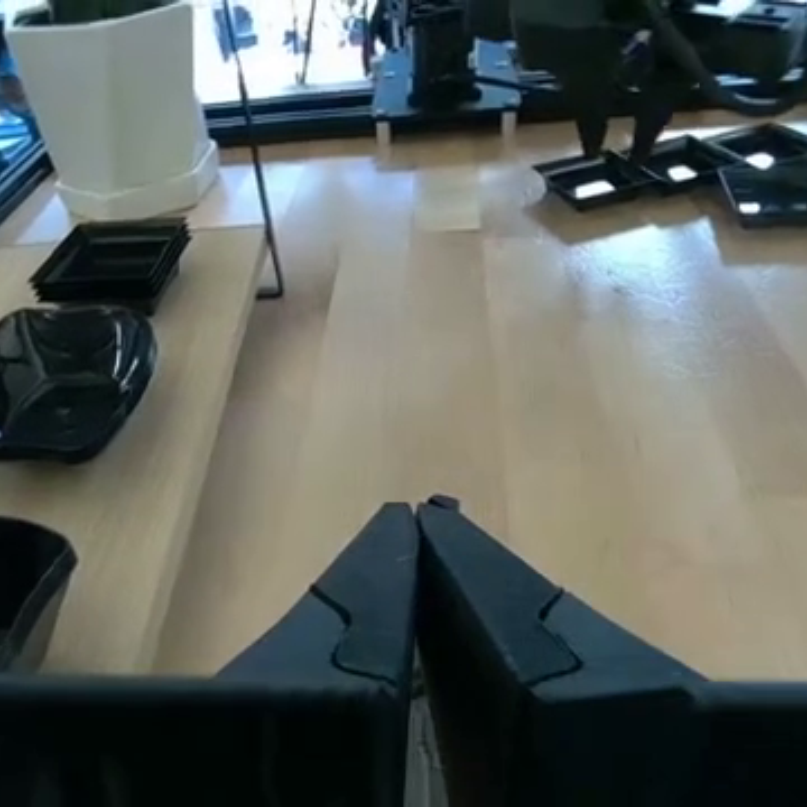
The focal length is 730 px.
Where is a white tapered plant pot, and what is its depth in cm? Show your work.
Location: (108, 79)
Edge pixels: (38, 125), (195, 97)
Span in pixels = sqrt((195 - 38)**2 + (125 - 97)**2) = 159 px
Actual span ~ 11.6 cm
Distance from the camera = focal length * actual span / span in pixels = 730 * 11.6 / 159 = 53.3 cm
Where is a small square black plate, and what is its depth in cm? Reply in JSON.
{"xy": [781, 198], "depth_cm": 45.8}
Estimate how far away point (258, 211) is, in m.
0.553
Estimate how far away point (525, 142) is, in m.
0.605
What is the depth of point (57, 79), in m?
0.492
